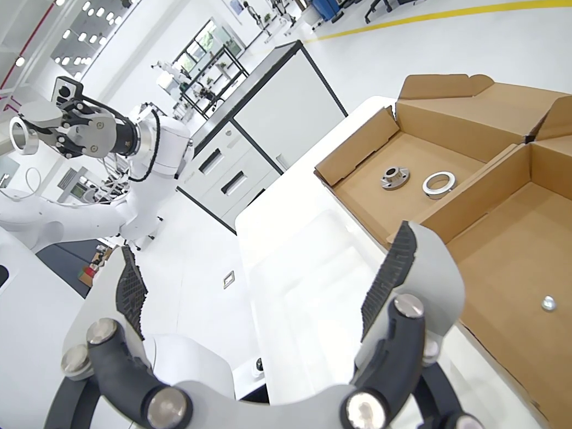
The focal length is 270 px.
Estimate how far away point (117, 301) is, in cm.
8.7
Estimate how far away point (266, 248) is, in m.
0.695
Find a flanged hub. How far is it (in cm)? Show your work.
Location: (394, 178)
Edge pixels: (381, 178), (408, 178)
Size in the image = 408 - 381 = 27 px
True size: about 5.1 cm
Depth = focal length * true size / size in the image = 270 * 5.1 / 27 = 51.0 cm
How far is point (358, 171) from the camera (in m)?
0.607
